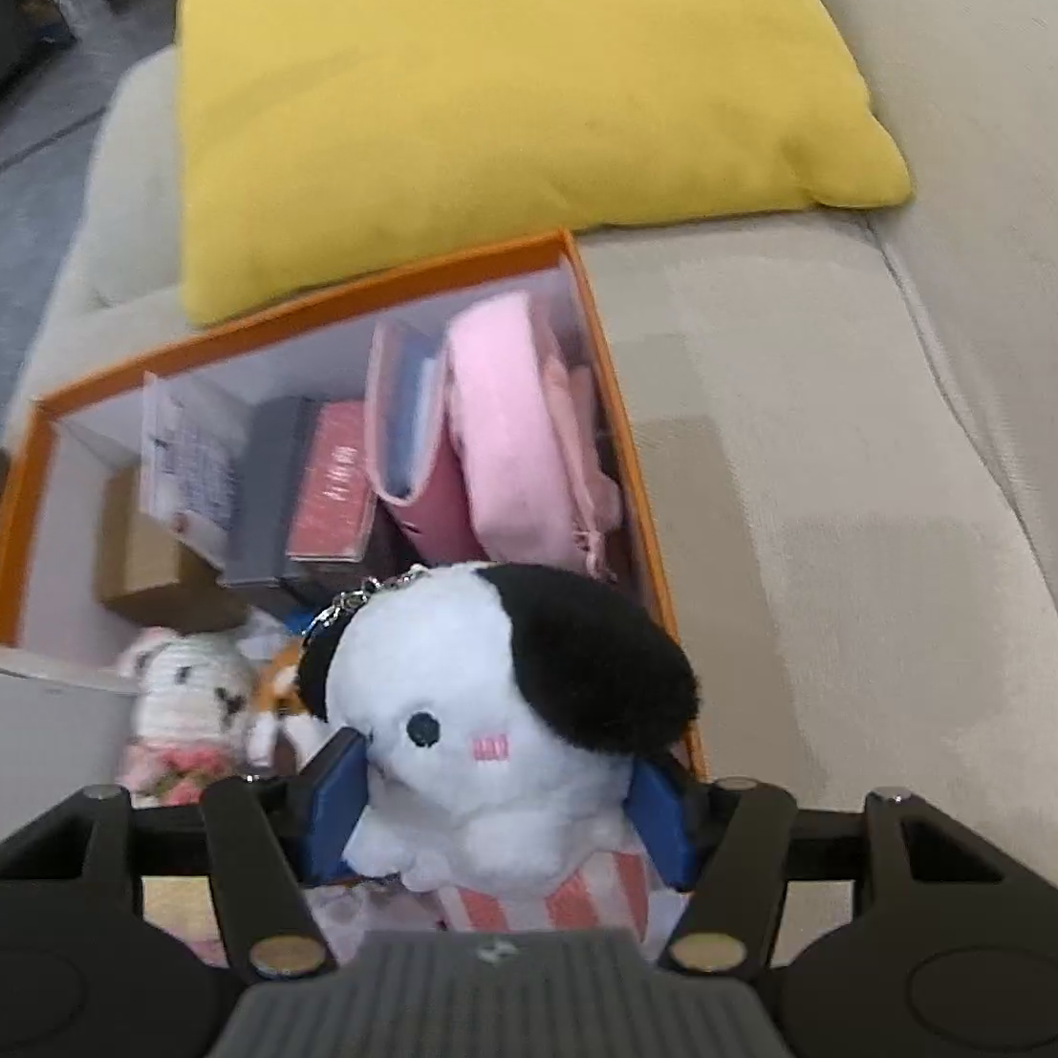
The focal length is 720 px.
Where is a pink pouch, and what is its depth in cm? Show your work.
Location: (520, 410)
Opposite edges: (459, 454), (594, 427)
Size in pixels = sqrt((594 - 459)^2 + (454 - 427)^2) = 138 px
Actual size ≈ 3.6 cm
Depth = focal length * actual size / size in pixels = 720 * 3.6 / 138 = 18.8 cm
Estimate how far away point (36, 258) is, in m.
1.347
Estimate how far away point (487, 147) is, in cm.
33.5
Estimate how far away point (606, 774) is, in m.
0.113
